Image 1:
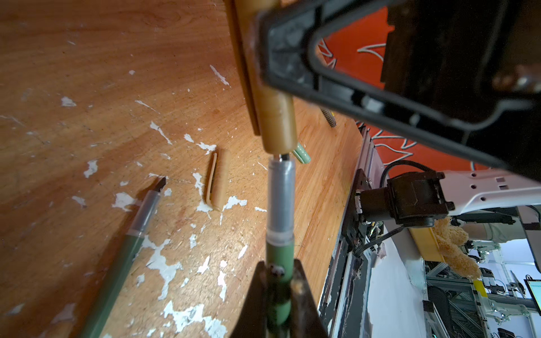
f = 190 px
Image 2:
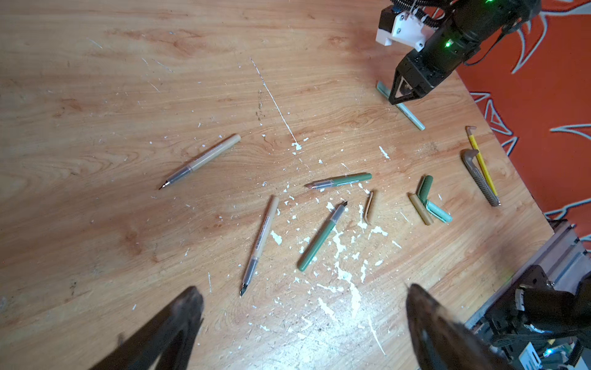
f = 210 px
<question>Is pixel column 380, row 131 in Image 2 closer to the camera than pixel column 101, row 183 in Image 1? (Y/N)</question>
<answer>N</answer>
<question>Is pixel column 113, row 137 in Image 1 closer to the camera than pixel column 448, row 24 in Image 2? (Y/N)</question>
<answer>Y</answer>
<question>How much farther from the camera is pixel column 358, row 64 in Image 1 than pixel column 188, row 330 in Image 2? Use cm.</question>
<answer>46.6 centimeters</answer>
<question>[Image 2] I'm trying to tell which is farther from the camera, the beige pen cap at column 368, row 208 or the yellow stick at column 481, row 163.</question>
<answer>the yellow stick</answer>
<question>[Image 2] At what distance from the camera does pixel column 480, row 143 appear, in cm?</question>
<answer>approx. 50.9 centimeters</answer>
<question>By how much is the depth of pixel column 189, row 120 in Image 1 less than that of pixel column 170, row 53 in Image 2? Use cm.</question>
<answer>13.7 centimeters</answer>
